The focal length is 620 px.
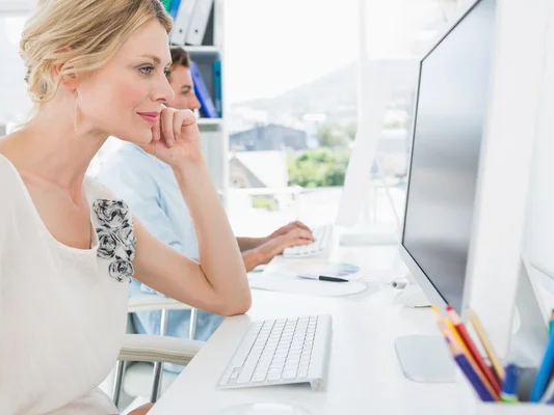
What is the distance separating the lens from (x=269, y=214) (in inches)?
154

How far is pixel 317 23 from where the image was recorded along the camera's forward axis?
3.64 meters

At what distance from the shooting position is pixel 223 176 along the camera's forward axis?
288cm

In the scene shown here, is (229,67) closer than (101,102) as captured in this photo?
No

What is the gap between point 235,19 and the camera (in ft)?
12.2

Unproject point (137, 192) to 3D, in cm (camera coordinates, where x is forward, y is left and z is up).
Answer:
(190, 43, 5)

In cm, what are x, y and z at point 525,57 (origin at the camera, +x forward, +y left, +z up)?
(51, -20, 12)

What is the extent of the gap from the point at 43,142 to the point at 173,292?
15.2 inches

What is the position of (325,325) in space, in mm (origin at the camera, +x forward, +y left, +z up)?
(976, -77, -187)

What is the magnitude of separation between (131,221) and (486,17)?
781 millimetres

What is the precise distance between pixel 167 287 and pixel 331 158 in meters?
2.67

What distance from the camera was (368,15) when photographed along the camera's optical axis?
9.29 ft

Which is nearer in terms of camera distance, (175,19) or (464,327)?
(464,327)

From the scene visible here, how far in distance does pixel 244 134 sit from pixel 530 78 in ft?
11.2

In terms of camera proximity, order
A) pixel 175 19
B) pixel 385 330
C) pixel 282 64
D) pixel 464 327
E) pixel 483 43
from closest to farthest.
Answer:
pixel 464 327 < pixel 483 43 < pixel 385 330 < pixel 175 19 < pixel 282 64

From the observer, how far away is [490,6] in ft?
1.91

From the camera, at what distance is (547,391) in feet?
1.38

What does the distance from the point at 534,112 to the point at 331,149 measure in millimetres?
3301

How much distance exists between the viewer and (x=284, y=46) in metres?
3.68

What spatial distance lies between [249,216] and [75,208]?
9.27ft

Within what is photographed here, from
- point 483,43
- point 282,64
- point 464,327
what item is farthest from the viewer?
point 282,64

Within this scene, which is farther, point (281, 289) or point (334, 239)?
point (334, 239)

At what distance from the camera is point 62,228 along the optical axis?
1.05 meters
